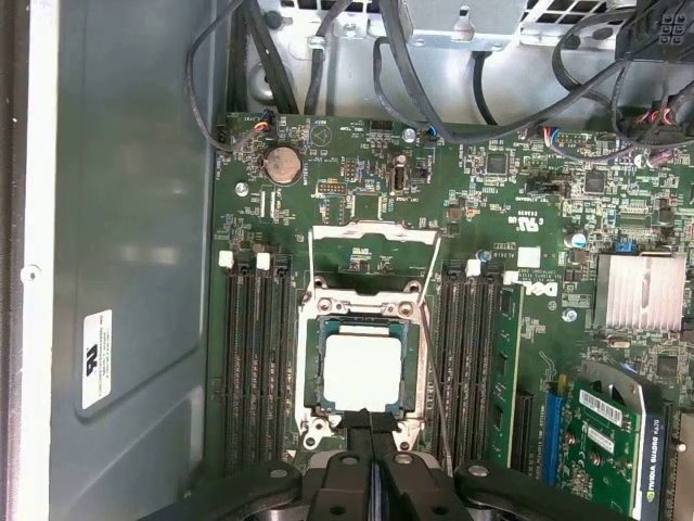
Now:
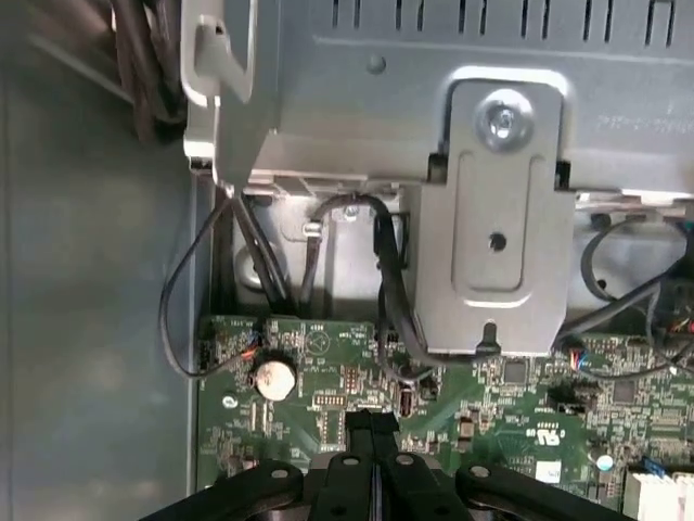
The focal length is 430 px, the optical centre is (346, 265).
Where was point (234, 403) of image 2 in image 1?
[246, 191]
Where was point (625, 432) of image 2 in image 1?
[597, 220]
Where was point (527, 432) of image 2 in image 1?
[509, 219]
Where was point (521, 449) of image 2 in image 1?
[504, 235]
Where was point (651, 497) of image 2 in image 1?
[620, 277]
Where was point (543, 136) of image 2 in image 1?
out of view
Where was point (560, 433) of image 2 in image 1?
[538, 221]
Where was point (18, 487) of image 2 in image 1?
[90, 40]
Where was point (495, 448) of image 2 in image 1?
[480, 234]
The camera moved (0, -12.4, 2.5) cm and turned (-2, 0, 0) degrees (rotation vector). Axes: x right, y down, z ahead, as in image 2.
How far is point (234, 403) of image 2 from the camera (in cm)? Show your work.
Match in image 1: (246, 191)
Lens distortion: small
Corrected for the turn = (246, 191) rotated by (2, 0, 0) degrees = (245, 175)
Disparity in y = 175 - 403 = -228 px
Pixels from centre = 175 - 265 = -90 px
Depth = (focal length * move down - pixels from centre * move ahead) / disparity = (430 * (-12.4) - (-90) * 2.5) / (-228) = (-5332 - (-225)) / (-228) = -5107 / (-228) = 22.4 cm
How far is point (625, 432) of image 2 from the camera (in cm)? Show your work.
Match in image 1: (597, 220)
Lens distortion: small
Corrected for the turn = (597, 220) rotated by (2, 0, 0) degrees = (598, 205)
Disparity in y = 205 - 432 = -227 px
Pixels from centre = 205 - 265 = -60 px
Depth = (focal length * move down - pixels from centre * move ahead) / disparity = (430 * (-12.4) - (-60) * 2.5) / (-227) = (-5332 - (-150)) / (-227) = -5182 / (-227) = 22.8 cm
